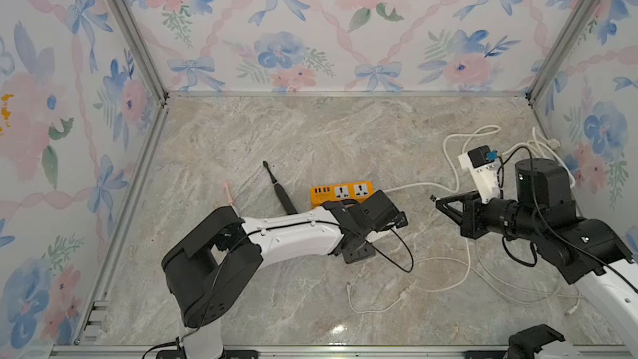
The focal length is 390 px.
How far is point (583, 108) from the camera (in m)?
1.04
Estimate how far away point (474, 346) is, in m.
0.80
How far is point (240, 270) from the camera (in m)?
0.46
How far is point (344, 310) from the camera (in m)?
0.83
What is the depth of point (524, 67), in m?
1.20
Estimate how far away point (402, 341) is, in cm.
79.8
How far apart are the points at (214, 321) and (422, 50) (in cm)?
91.3
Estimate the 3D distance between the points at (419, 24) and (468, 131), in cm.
34.1
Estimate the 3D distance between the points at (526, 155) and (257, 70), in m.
0.82
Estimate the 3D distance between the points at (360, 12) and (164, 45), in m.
0.57
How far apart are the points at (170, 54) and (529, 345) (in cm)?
111.0
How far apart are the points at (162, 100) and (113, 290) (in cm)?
60.4
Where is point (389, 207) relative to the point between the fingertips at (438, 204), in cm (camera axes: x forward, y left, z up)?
-3.3, 9.8, 0.0
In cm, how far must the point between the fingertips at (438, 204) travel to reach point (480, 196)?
10.6
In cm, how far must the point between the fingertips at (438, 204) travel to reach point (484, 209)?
10.6
